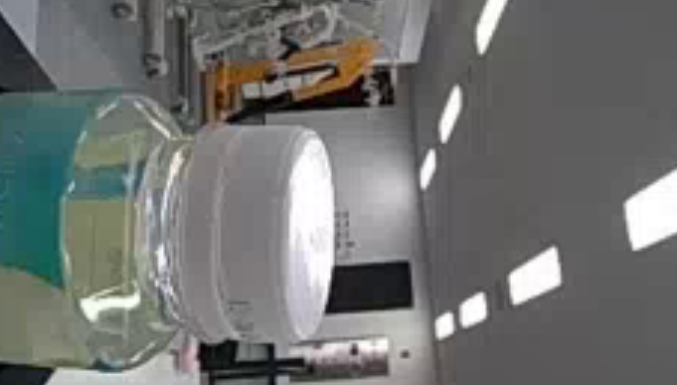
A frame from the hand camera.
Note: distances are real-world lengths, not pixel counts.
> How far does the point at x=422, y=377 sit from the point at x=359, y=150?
approximately 273.6 cm
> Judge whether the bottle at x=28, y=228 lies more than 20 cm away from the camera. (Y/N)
N
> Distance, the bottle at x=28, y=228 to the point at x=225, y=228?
approximately 3.2 cm
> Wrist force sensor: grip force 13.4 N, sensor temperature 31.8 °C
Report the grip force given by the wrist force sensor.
13.4 N
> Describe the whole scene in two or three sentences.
A clear bottle with a white cap and a green label lies sideways across the left of the picture, close to the camera. Behind it is an indoor room with pale walls, a dark rectangular panel and an orange structure. Bright lights line the grey ceiling, which appears on the right because the view is turned on its side.
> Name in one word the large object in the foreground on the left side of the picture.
Bottle
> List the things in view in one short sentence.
In view are a bottle with a white cap, an orange structure, a dark rectangular panel, pale walls and bright ceiling lights.
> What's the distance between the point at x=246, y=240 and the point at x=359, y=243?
approximately 735.1 cm
